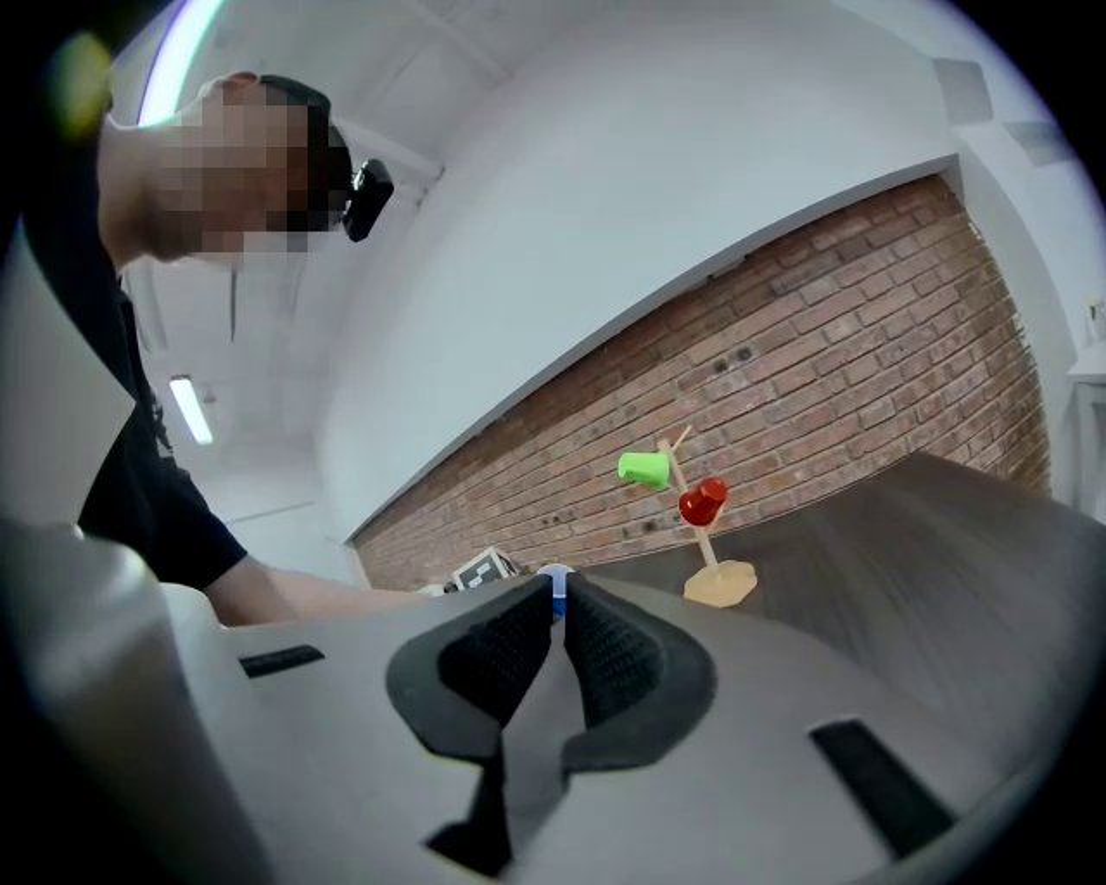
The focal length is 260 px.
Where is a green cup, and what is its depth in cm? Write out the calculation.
Pixel: (647, 469)
Opposite edges: (617, 471), (667, 471)
Size in the image = 667 - 617 = 50 px
Real size: about 9.4 cm
Depth = focal length * real size / size in the image = 260 * 9.4 / 50 = 48.9 cm
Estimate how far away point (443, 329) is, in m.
1.027
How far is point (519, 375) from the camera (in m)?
0.835
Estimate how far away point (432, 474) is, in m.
1.448
